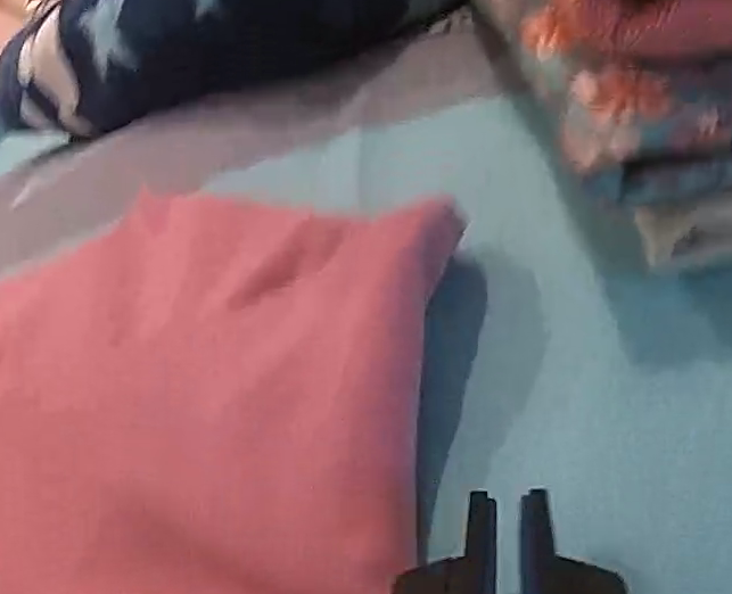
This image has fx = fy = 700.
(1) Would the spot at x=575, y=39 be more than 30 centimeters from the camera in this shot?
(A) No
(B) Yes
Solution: A
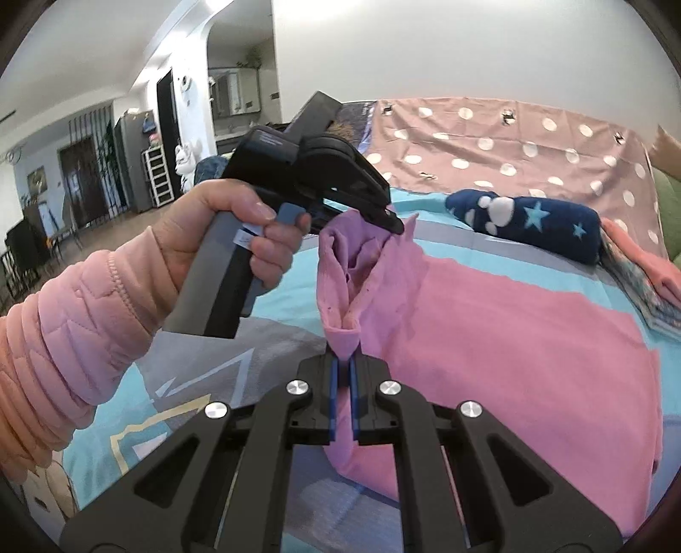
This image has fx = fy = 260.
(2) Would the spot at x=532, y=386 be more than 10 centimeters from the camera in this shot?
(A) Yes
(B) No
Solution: A
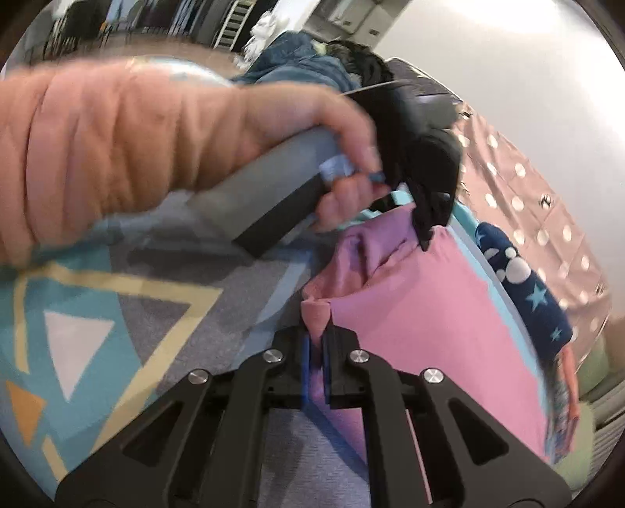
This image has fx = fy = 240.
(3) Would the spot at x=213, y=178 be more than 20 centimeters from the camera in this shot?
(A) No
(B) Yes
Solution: A
